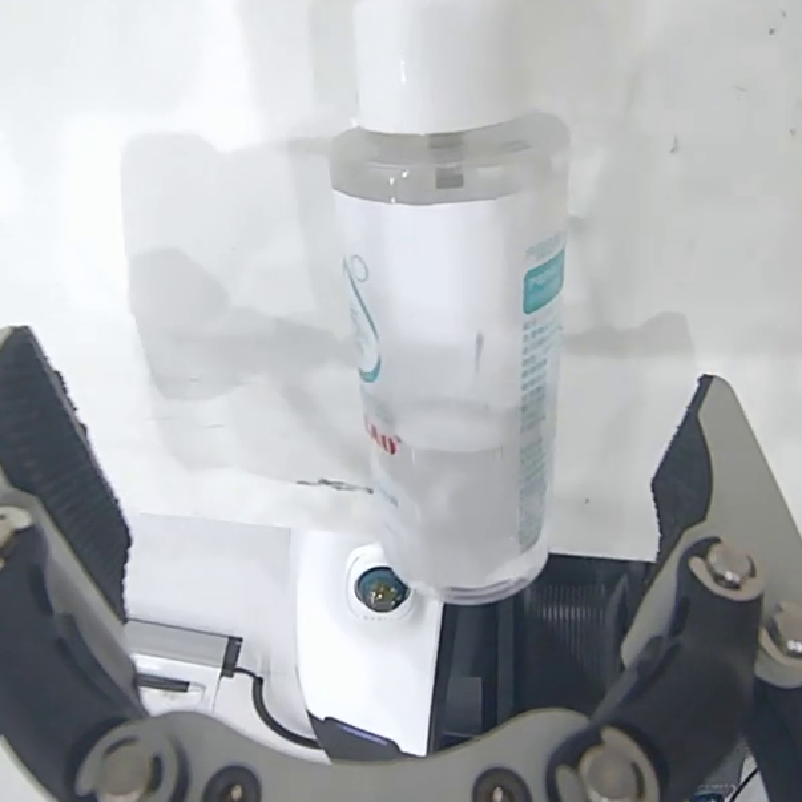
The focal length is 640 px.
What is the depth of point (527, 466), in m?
0.122
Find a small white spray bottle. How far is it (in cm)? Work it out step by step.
Position in the image: (444, 176)
Opposite edges: (331, 165), (565, 173)
Apparent size = √((565 - 331)² + (173 - 165)²) = 234 px
Physical size ≈ 3.7 cm
Distance = focal length × physical size / apparent size = 640 × 3.7 / 234 = 10.1 cm
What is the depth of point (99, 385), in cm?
15.3
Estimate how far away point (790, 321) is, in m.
0.141
